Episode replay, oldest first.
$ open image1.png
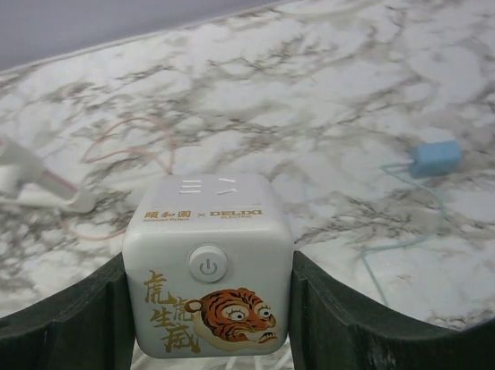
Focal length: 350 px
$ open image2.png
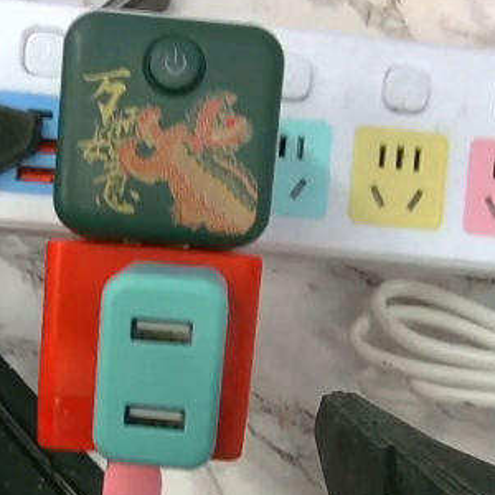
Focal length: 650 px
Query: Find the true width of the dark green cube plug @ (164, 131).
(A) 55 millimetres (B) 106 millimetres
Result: A
